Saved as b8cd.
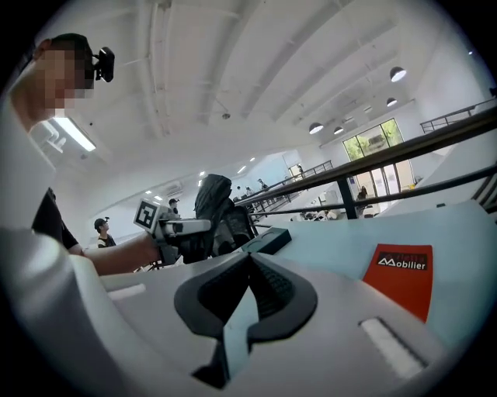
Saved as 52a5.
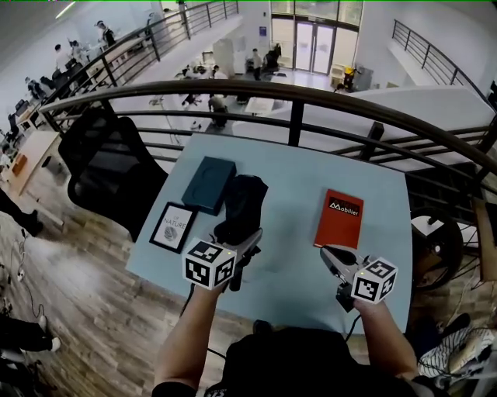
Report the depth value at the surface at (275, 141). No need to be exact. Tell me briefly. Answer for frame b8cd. Approximately 4.5m.
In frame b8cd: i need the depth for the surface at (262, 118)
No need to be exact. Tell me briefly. Close to 4.2m.
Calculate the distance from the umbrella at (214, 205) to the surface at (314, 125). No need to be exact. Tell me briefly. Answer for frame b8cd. It's about 4.4m.
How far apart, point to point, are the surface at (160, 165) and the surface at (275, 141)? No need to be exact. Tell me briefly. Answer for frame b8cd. 4.2m or so.
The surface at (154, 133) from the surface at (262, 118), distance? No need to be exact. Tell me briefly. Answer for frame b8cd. approx 3.8m
